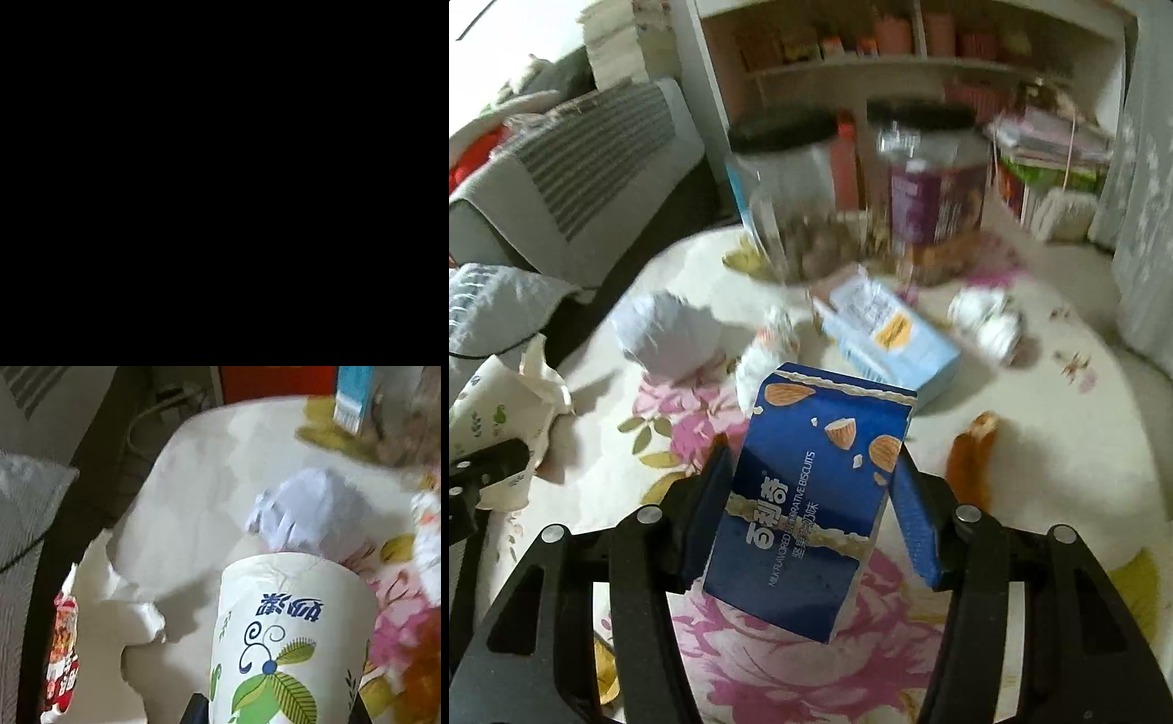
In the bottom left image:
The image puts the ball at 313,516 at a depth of 216 mm.
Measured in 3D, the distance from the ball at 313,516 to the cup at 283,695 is 155 mm.
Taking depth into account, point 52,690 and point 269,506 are 185 mm apart.
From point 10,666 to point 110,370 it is 627 mm.
